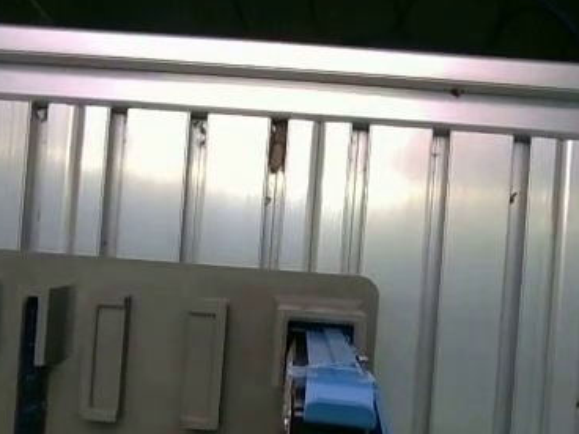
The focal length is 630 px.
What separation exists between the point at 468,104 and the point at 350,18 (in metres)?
0.899

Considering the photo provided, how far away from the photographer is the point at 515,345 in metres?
0.303

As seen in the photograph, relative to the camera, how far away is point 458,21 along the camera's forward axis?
1.148 meters

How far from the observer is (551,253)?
12.04 inches

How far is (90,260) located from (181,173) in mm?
61

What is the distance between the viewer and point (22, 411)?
0.273m

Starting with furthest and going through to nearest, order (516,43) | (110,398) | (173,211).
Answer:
(516,43), (173,211), (110,398)

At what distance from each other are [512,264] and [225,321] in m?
0.142

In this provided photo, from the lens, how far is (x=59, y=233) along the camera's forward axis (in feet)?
1.008

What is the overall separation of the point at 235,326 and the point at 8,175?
0.136 meters

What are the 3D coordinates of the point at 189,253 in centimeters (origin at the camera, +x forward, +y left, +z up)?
(30.7, 4.9, -1.8)

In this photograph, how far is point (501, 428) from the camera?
300 millimetres

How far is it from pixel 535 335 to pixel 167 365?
179 mm

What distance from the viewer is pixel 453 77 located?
0.308 meters

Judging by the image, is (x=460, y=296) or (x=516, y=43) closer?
(x=460, y=296)

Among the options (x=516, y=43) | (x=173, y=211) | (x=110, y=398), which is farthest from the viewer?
(x=516, y=43)

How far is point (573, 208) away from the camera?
0.306 m

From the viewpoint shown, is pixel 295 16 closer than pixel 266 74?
No

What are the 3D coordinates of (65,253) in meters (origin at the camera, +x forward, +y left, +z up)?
(0.306, 0.110, -0.018)

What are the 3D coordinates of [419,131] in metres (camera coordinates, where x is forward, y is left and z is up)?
(0.309, -0.064, 0.042)

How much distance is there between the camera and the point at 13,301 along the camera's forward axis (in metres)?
0.295

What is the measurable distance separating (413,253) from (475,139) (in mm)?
65

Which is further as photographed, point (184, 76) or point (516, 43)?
point (516, 43)
